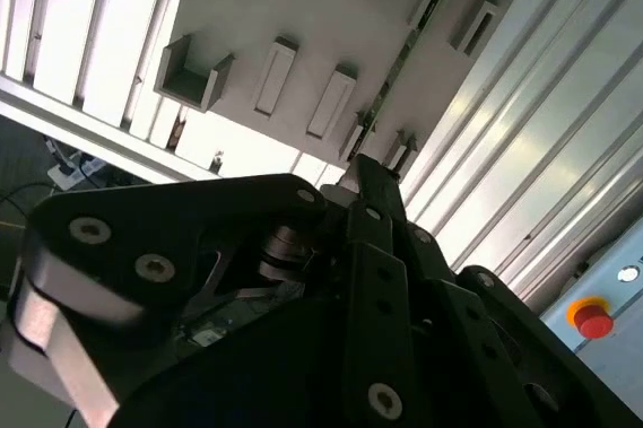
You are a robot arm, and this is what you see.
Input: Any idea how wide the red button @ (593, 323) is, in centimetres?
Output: It measures about 2.7 cm.
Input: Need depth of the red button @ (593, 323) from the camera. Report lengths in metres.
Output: Close to 0.378 m.
